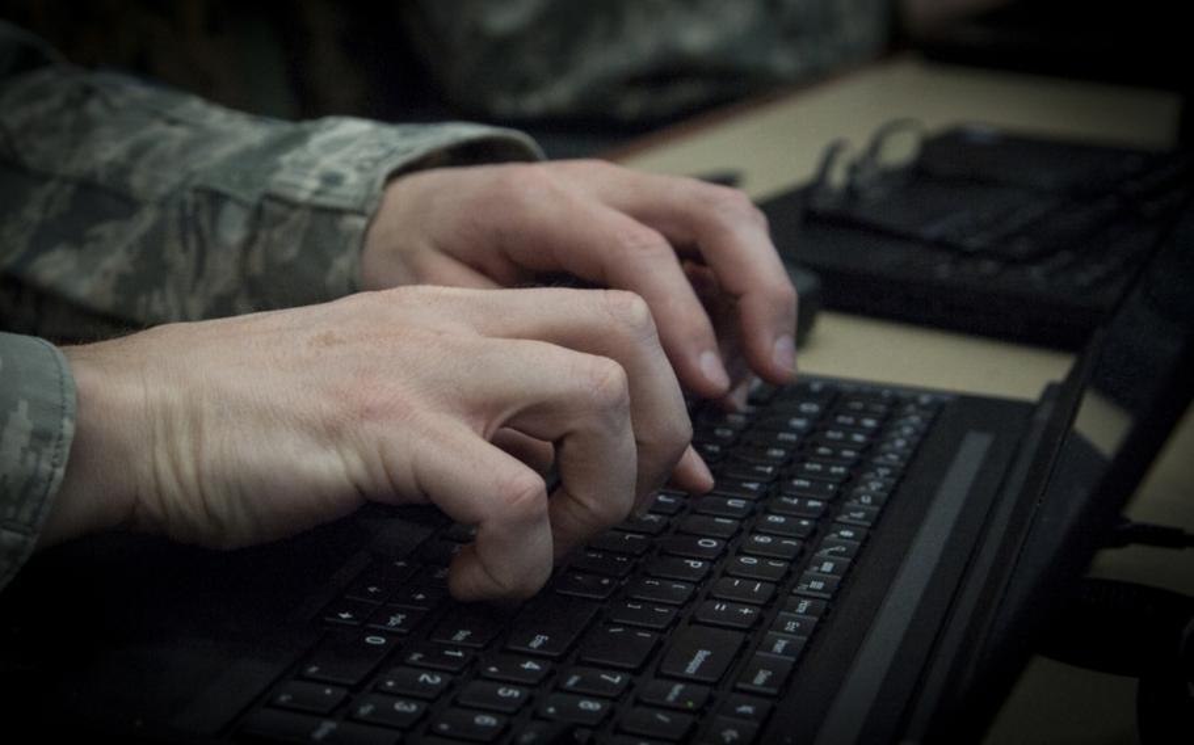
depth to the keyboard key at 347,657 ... 19.4 in
